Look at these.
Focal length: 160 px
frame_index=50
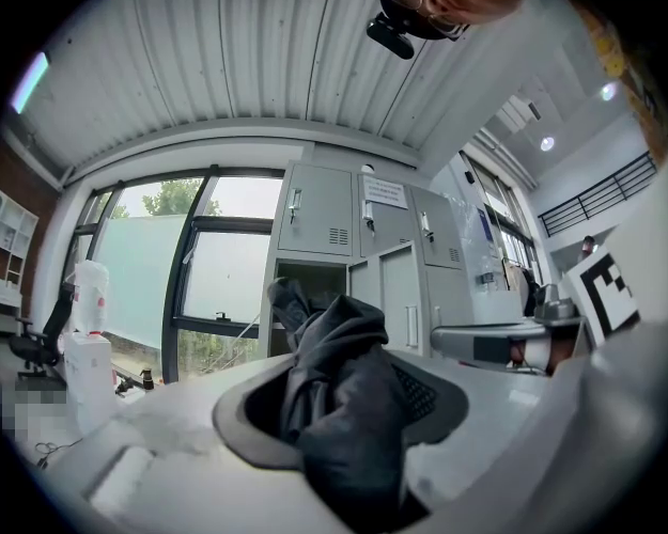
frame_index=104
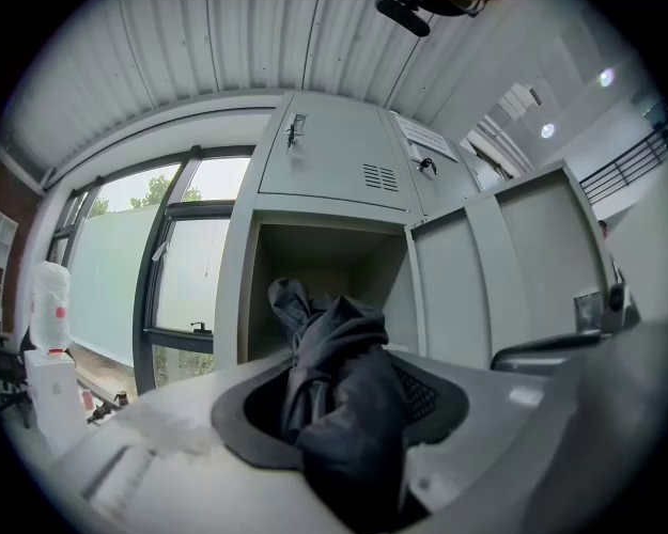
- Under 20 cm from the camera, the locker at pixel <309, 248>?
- no
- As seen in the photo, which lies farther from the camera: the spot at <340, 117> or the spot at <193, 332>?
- the spot at <193, 332>
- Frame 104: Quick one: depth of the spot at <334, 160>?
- 26.2 cm
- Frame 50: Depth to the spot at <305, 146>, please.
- 121.6 cm
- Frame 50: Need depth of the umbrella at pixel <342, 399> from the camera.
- 6.6 cm
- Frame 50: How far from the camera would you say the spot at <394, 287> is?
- 38.9 cm
